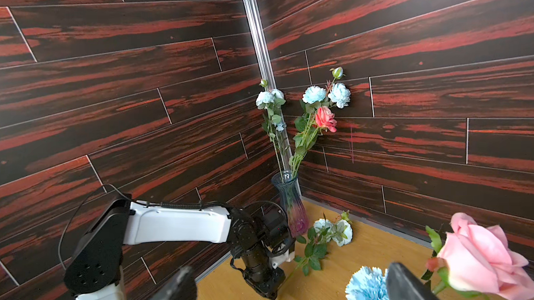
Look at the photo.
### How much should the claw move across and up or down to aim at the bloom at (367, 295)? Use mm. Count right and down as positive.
77, 131

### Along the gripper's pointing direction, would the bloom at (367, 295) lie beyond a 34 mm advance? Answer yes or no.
Yes

